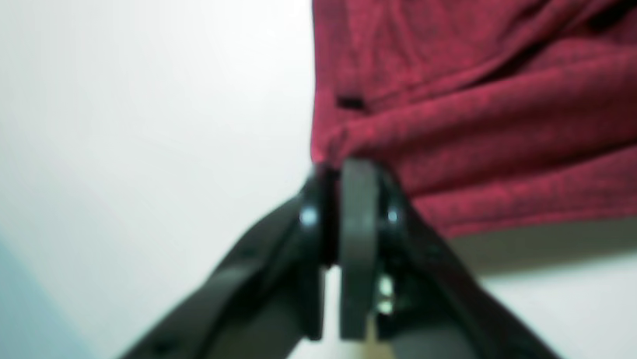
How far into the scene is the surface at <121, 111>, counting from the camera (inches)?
8.2 inches, roughly.
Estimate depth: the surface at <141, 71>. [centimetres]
Estimated at 20.6 centimetres.
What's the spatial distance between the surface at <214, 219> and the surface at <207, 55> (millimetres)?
It comes to 73 millimetres.
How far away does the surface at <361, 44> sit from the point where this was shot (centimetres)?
The depth is 16.0 centimetres.
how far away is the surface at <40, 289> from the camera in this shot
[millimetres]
Looks like 221 millimetres.
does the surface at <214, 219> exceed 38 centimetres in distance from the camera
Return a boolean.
False
